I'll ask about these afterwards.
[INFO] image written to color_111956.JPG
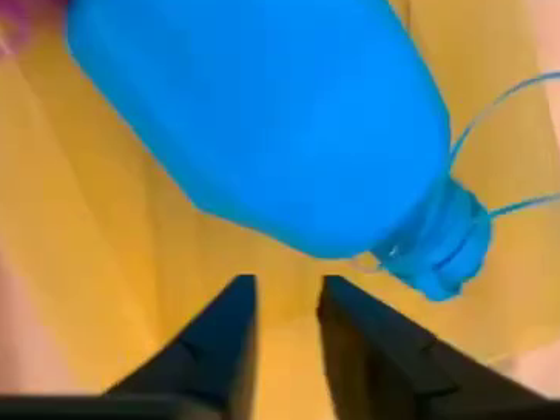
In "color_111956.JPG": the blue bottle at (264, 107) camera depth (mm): 141
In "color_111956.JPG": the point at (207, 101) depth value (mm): 140
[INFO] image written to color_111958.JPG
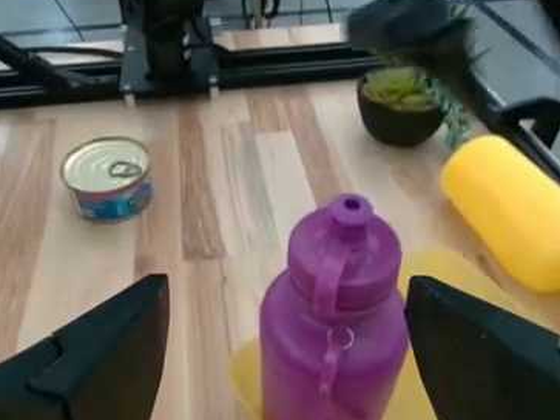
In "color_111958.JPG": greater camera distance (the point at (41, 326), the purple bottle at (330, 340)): point at (41, 326)
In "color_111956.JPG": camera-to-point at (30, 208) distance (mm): 229
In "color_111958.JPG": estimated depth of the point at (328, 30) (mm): 783
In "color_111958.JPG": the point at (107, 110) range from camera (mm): 617
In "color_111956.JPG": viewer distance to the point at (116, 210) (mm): 233
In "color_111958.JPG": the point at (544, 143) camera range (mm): 608
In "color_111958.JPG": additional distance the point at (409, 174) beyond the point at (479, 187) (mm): 92
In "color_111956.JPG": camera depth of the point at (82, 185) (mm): 229
